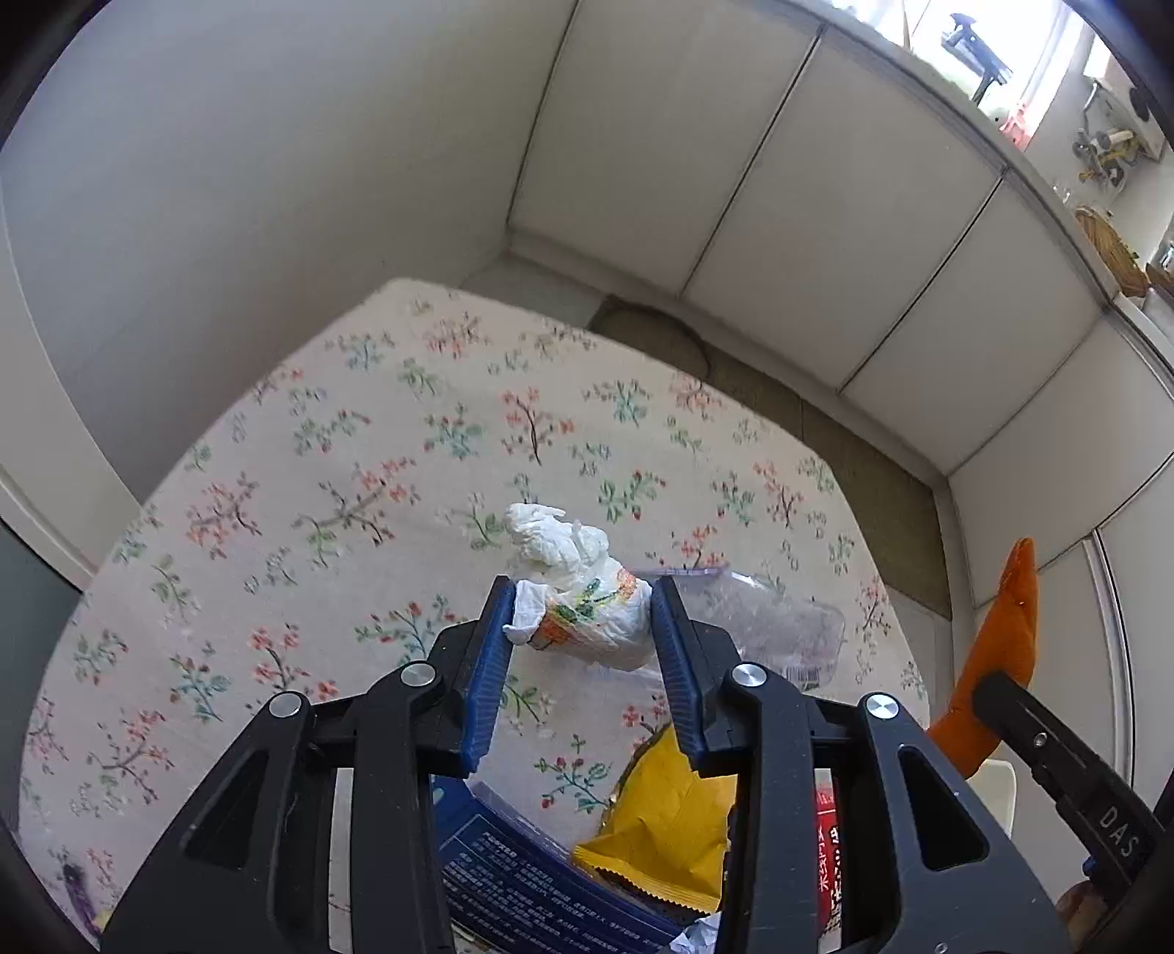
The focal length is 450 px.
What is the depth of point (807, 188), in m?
0.59
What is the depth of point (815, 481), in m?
0.37
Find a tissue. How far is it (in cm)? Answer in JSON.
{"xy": [577, 604], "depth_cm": 11.4}
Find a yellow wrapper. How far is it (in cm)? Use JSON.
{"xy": [662, 836], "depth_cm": 15.6}
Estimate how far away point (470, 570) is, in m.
0.24
